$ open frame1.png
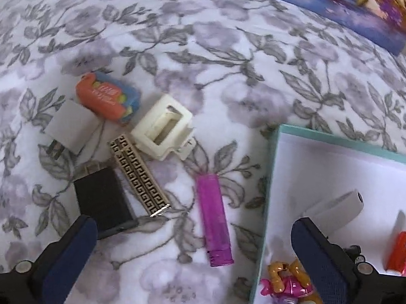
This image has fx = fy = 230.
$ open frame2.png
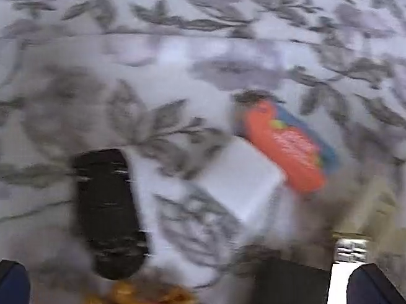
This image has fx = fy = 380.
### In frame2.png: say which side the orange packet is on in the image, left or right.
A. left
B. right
B

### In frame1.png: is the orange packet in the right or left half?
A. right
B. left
B

